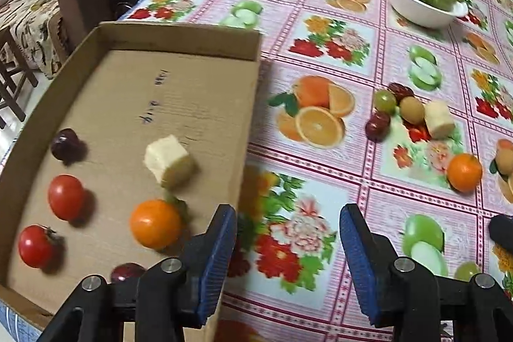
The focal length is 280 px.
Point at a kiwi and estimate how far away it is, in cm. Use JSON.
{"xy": [412, 108], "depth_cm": 25.9}
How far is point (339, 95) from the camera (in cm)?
28.5
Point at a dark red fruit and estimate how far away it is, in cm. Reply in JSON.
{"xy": [377, 126], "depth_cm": 24.7}
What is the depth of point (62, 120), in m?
0.223
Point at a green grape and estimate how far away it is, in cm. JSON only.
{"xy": [385, 100], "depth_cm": 26.6}
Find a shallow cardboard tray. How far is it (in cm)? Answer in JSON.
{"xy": [209, 39], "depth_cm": 28.1}
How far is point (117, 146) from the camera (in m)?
0.215
